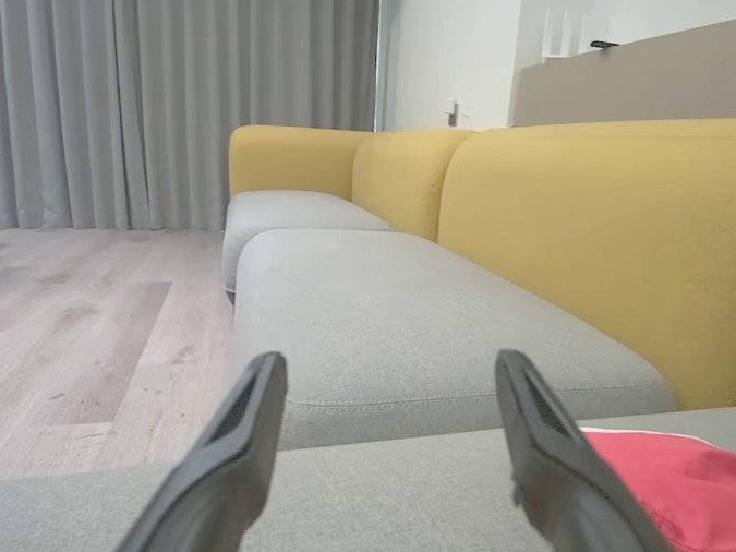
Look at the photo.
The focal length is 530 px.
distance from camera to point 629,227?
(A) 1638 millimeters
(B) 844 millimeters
B
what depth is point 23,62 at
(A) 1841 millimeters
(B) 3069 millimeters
B
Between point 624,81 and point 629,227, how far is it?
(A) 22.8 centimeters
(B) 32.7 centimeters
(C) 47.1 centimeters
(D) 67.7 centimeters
D
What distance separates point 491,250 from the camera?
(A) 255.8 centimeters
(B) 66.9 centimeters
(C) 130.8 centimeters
C
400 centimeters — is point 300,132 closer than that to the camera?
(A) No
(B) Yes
B
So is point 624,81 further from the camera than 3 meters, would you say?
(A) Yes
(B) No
B
